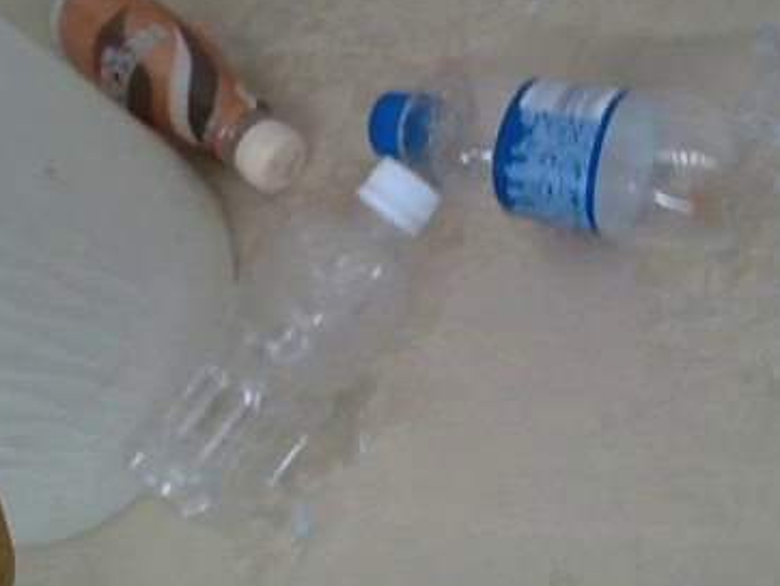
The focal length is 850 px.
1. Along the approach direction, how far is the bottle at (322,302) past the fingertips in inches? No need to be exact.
Approx. 8 inches.
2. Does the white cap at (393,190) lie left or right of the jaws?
Left.
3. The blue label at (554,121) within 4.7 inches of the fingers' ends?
No.
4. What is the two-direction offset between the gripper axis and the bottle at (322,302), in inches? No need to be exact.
Go 2 inches to the left and 4 inches down.
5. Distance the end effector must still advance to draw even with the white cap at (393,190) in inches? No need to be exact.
Approx. 10 inches.
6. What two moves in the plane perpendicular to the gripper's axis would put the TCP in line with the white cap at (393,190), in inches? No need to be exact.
Left by 1 inch, then down by 3 inches.
